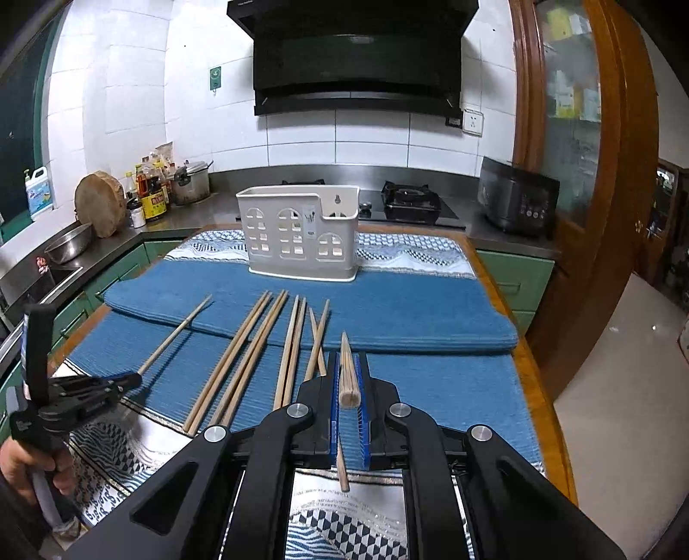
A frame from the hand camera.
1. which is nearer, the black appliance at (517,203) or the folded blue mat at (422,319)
The folded blue mat, I think.
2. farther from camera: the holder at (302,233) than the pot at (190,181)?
no
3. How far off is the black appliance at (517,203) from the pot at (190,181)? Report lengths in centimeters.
That's roughly 131.9 cm.
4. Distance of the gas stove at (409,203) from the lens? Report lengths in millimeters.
Maybe 888 mm.
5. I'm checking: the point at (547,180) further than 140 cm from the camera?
no
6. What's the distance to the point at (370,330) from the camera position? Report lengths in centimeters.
Roughly 32.6 cm from the viewpoint.
